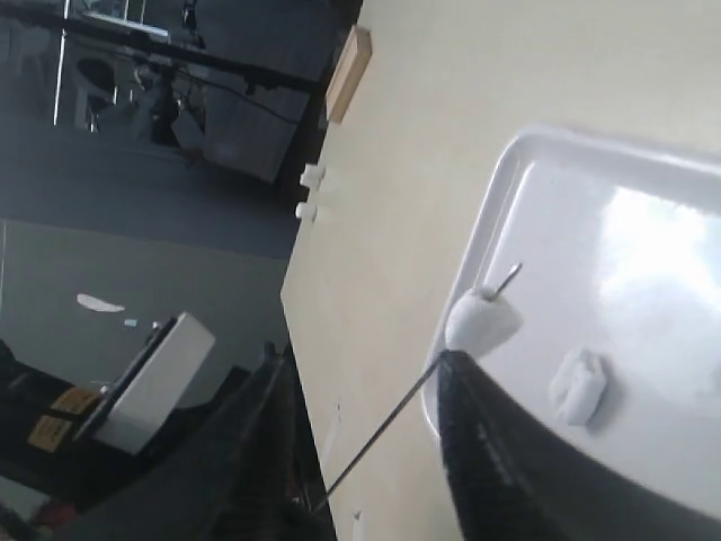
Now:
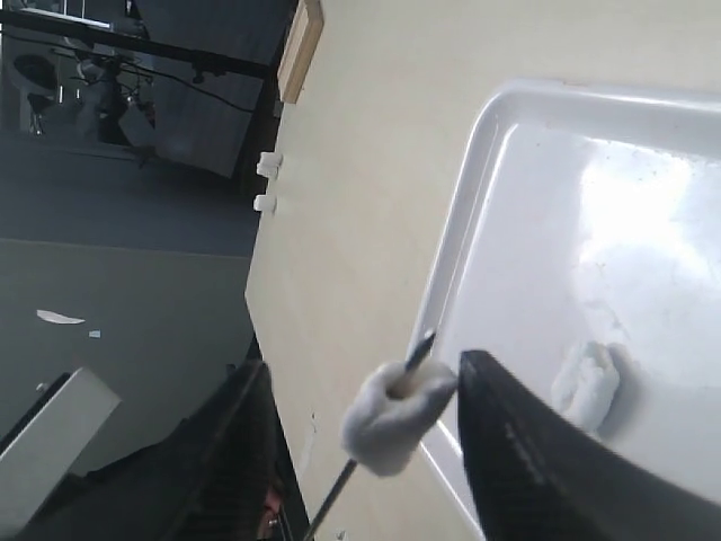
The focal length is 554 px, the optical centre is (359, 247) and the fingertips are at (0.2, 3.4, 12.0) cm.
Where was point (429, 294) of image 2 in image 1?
[450, 307]
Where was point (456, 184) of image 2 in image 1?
[479, 212]
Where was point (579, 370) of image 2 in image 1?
[573, 372]
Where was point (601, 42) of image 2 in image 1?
[611, 98]
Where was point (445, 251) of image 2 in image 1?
[466, 270]
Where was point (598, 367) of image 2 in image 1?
[588, 371]
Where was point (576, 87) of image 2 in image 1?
[585, 137]
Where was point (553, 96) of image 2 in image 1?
[566, 141]
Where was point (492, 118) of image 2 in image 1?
[514, 156]
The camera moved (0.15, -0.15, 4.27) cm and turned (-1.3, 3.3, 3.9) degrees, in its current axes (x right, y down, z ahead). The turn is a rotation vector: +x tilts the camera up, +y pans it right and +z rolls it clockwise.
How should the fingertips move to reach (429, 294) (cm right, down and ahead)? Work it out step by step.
In image 1: (450, 307)
Lens distortion: small
With the camera's turn undone = (450, 307) rotated by (1.3, -3.3, -3.9) degrees = (421, 289)
Parallax in x = 421 - 429 = -8 px, too small to triangulate
Depth by eye ≈ 30.7 cm
Right of the camera = (x - centre x) * depth / focal length = (429 - 359) * 30.7 / 554 = 3.9 cm
Down from the camera = (y - centre y) * depth / focal length = (294 - 247) * 30.7 / 554 = 2.6 cm
From the fingertips = (right, down, depth) - fingertips = (3.9, 2.6, 30.7) - (0.2, 3.4, 12.0) = (3.7, -0.8, 18.7) cm
Between the fingers? no
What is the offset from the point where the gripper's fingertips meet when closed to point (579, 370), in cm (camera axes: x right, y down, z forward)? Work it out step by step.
In image 1: (573, 372)
Lens distortion: small
With the camera's turn undone = (573, 372) rotated by (1.3, -3.3, -3.9) degrees = (544, 343)
Parallax in x = 544 - 579 = -35 px
Pixels from centre = 544 - 359 = 185 px
Depth = (focal length * move right - pixels from centre * move ahead) / parallax = (554 * 0.15 - 185 * 4.27) / (-35) = (83.1 - 789.95) / (-35) = -706.85 / (-35) = 20.2 cm
Right of the camera = (x - centre x) * depth / focal length = (579 - 359) * 20.2 / 554 = 8.0 cm
Down from the camera = (y - centre y) * depth / focal length = (370 - 247) * 20.2 / 554 = 4.5 cm
From the fingertips = (right, down, depth) - fingertips = (8.0, 4.5, 20.2) - (0.2, 3.4, 12.0) = (7.8, 1.1, 8.2) cm
Between the fingers? no
